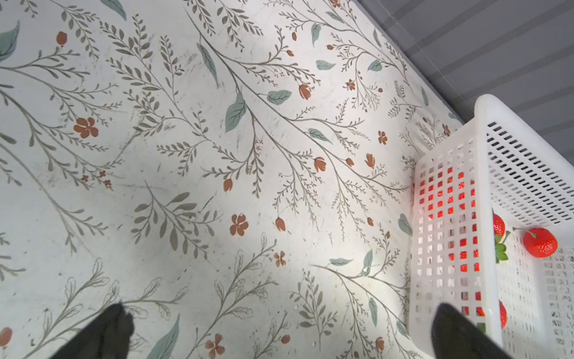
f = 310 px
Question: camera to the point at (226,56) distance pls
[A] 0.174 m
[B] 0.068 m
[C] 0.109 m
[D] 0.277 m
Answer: D

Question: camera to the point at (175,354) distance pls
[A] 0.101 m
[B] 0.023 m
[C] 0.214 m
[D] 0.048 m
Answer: C

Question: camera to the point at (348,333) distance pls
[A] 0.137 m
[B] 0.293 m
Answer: B

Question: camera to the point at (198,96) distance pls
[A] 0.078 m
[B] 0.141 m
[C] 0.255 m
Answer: C

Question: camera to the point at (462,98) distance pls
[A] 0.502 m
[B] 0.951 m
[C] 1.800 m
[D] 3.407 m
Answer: A

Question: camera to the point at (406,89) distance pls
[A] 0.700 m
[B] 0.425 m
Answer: B

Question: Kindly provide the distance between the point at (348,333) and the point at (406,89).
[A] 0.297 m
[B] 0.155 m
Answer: A

